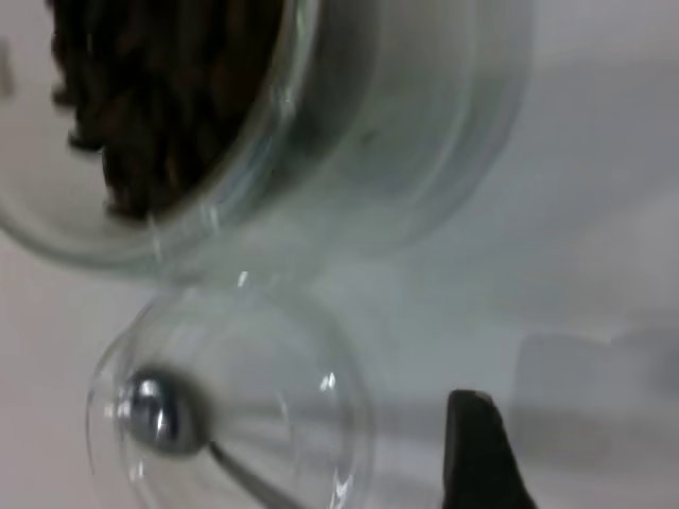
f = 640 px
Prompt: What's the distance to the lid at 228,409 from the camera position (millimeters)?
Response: Looks like 205 mm.

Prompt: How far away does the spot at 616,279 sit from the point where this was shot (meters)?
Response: Depth: 0.150 m.

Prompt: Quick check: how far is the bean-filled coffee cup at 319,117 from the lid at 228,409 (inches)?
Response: 3.8 in or so.

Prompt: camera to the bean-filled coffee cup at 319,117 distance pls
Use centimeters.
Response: 18.0 cm.

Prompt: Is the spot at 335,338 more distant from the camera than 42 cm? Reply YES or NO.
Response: NO

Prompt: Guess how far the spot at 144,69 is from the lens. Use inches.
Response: It's roughly 5.0 in from the lens.

